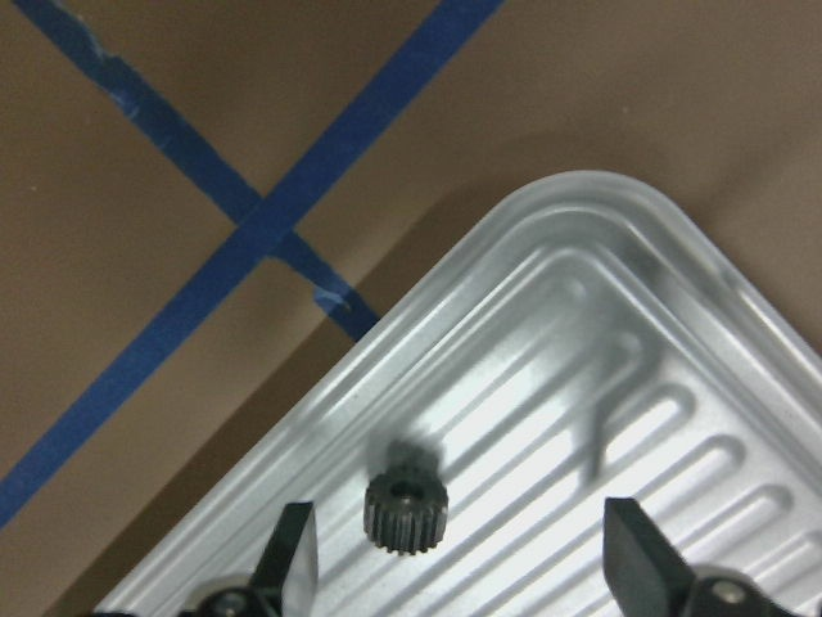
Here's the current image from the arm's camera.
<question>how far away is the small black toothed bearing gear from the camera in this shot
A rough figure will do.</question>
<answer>6 in from the camera.</answer>
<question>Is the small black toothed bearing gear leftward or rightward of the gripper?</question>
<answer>I'd say left.</answer>
